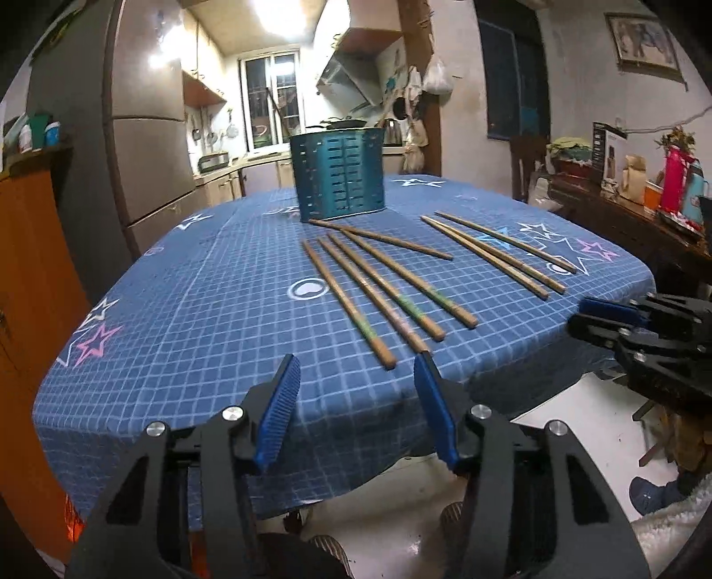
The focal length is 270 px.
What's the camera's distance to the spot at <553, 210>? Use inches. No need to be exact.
56
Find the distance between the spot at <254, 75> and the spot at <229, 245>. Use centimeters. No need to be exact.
363
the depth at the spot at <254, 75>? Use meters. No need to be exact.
2.46
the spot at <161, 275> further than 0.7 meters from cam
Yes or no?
No.
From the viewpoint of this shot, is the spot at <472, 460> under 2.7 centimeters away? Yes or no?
No.
